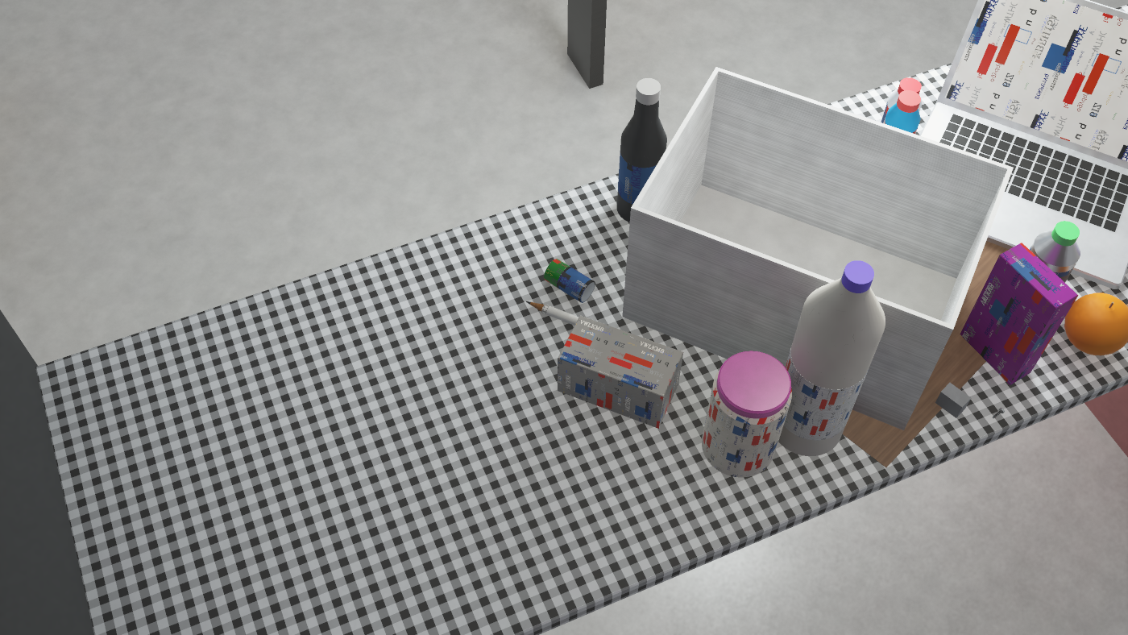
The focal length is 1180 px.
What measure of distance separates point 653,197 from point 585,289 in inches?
6.86

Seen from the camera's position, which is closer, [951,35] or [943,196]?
[943,196]

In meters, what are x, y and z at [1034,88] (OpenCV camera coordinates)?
(0.674, -0.329, 1.694)

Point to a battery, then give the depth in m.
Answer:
(569, 280), 1.539 m

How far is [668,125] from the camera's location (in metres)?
3.043

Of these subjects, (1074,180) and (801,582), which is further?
(801,582)

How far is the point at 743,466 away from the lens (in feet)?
4.537

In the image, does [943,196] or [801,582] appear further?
[801,582]

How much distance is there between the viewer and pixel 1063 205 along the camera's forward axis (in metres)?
1.640

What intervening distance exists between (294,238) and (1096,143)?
1.809 m

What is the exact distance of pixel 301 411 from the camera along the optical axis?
146.1 centimetres

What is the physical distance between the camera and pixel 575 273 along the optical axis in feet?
5.065

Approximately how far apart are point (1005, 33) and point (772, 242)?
0.466 metres

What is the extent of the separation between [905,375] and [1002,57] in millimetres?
600

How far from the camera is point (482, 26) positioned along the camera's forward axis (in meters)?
3.253

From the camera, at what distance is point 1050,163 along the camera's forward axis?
1683mm

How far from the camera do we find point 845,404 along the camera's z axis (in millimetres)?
1335

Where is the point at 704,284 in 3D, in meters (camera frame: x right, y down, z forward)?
(0.168, -0.040, 1.408)
